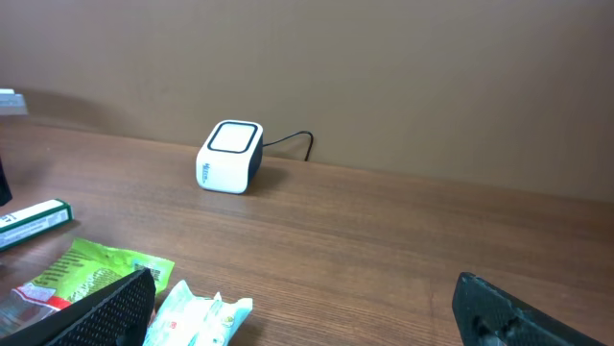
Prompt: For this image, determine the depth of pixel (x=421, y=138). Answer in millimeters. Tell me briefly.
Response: Seen from the camera, pixel (x=421, y=138) lies at a depth of 576 millimeters.

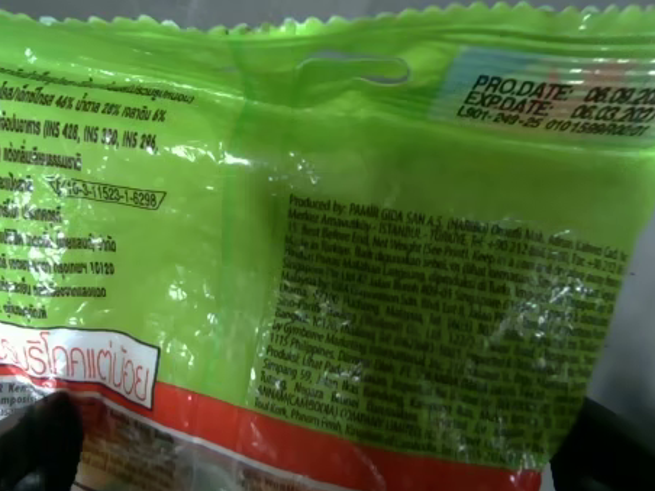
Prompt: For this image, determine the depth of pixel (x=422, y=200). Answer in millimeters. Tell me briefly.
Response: Seen from the camera, pixel (x=422, y=200) lies at a depth of 83 millimeters.

